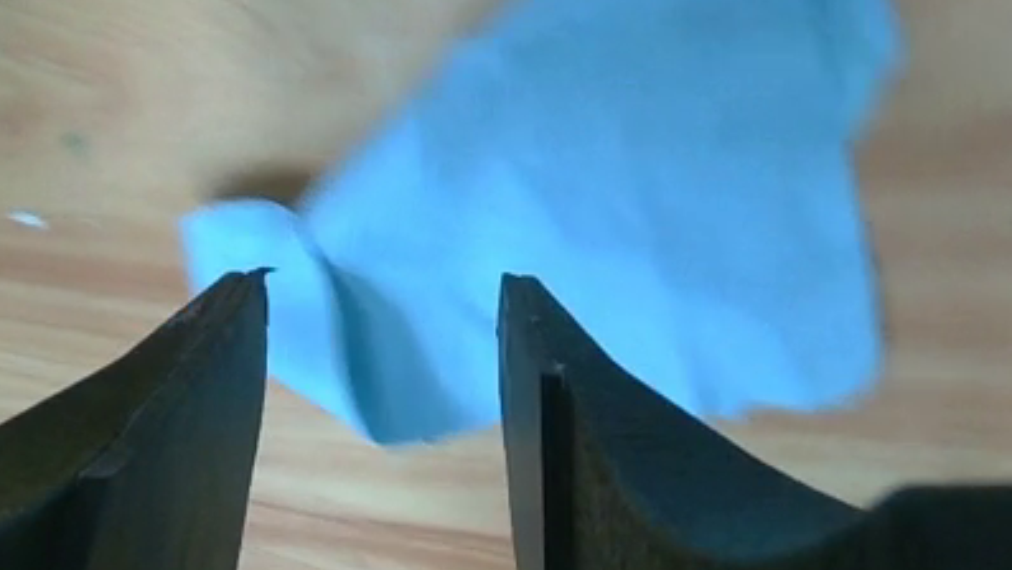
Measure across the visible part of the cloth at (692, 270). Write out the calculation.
Physical size ≈ 7.9 cm
Edge pixels: (497, 20), (799, 407)
Size in the image = √((799 − 497)² + (407 − 20)²) = 491 px
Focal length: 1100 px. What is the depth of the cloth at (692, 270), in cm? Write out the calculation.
Distance from the camera = focal length × physical size / size in the image = 1100 × 7.9 / 491 = 17.7 cm
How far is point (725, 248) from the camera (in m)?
0.17
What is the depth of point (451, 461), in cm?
21.5
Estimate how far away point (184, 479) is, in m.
0.10
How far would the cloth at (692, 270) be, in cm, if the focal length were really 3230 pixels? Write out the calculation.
Distance from the camera = focal length × physical size / size in the image = 3230 × 7.9 / 491 = 52.0 cm
